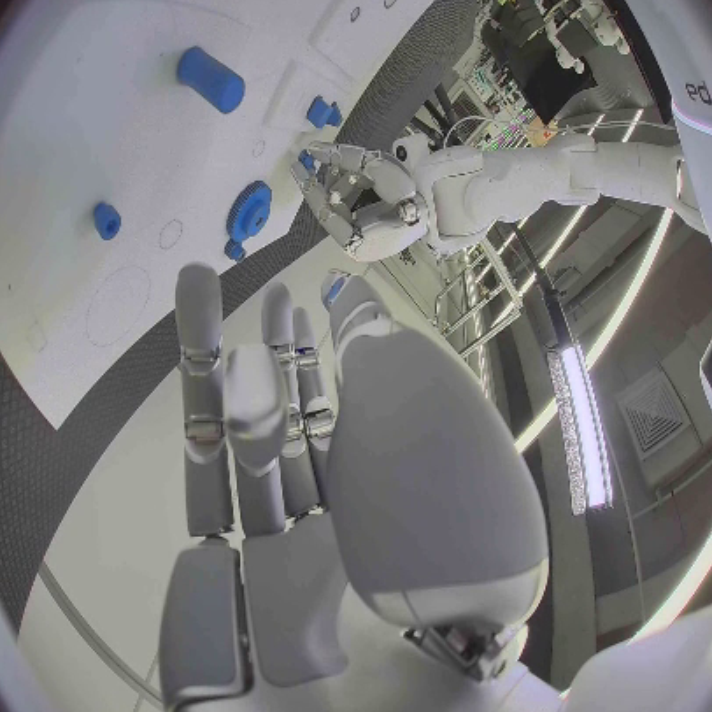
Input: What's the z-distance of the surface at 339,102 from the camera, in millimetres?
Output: 221 mm
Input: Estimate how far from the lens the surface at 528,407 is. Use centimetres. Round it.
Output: 217 cm
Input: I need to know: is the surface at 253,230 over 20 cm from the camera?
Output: yes
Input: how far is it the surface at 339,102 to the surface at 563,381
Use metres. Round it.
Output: 0.72 m
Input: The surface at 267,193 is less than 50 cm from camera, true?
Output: yes
